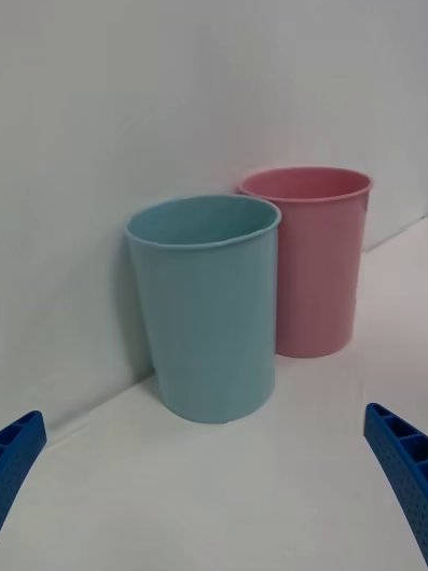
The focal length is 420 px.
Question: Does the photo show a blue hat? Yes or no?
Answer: No

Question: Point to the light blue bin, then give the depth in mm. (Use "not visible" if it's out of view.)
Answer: (210, 320), 421mm

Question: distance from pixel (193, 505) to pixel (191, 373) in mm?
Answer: 130

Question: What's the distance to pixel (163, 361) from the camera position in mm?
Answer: 468

